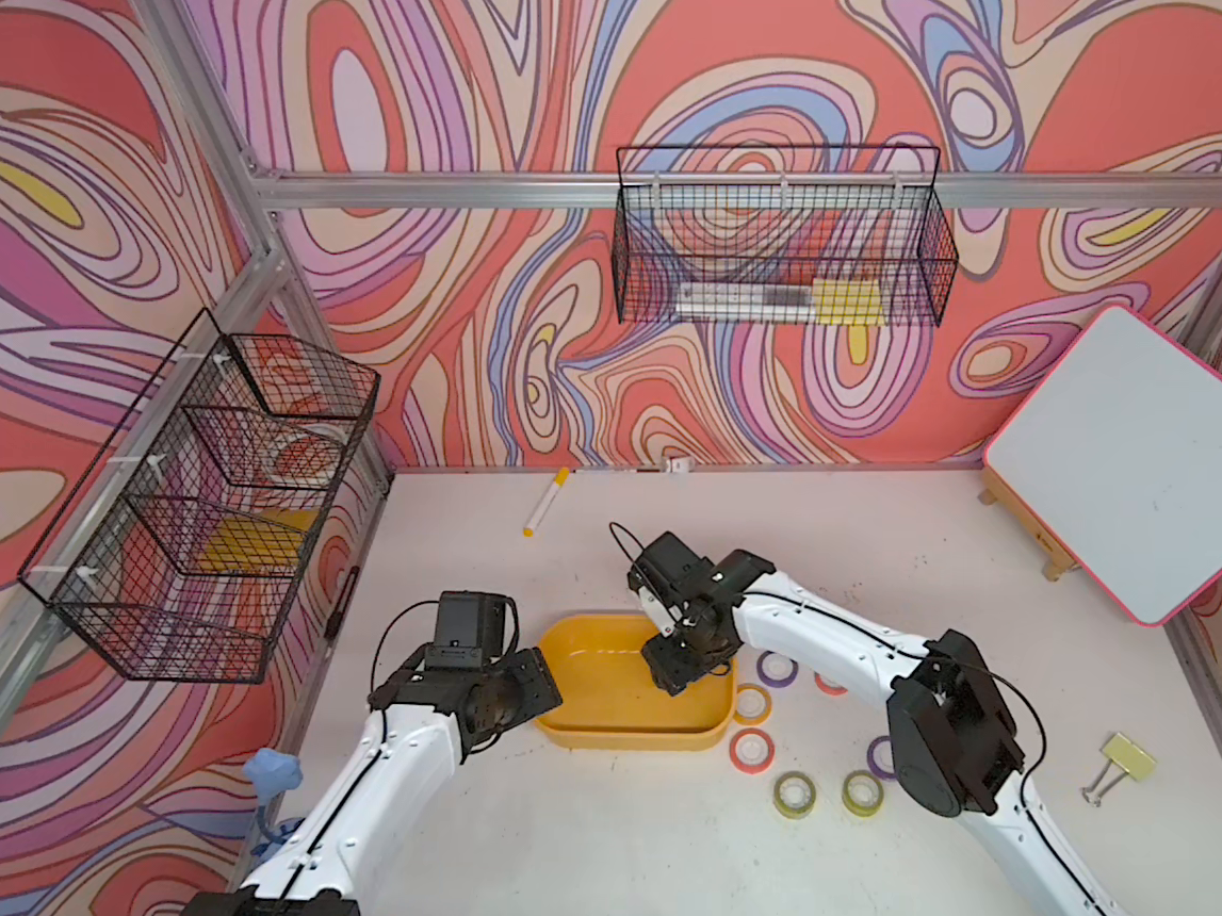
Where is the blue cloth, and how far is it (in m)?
(273, 773), 0.670 m
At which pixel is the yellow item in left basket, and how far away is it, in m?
(258, 540), 0.725 m
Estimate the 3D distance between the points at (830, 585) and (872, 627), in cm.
43.3
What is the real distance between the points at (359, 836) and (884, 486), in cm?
90.5
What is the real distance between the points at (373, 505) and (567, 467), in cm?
31.8
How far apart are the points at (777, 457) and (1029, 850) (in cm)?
75.5
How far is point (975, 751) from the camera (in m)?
0.619
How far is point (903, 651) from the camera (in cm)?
62.5
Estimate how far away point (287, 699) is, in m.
1.012
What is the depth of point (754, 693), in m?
0.977
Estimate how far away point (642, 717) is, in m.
0.966
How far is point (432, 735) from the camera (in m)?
0.564
